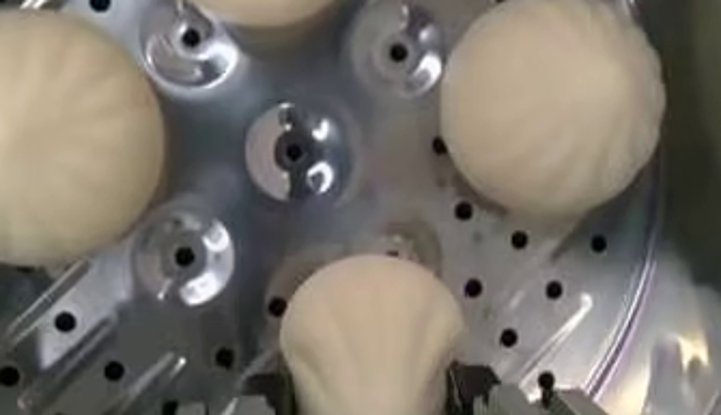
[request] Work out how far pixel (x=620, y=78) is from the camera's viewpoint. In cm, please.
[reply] approx. 20.8 centimeters
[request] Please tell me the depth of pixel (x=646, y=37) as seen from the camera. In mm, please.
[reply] approx. 242 millimeters
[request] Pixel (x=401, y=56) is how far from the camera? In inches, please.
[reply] approx. 9.9 inches
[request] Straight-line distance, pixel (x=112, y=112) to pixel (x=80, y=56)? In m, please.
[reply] approx. 0.017 meters
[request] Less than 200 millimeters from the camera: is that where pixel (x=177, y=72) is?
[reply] no
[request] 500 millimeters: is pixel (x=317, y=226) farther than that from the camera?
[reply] no
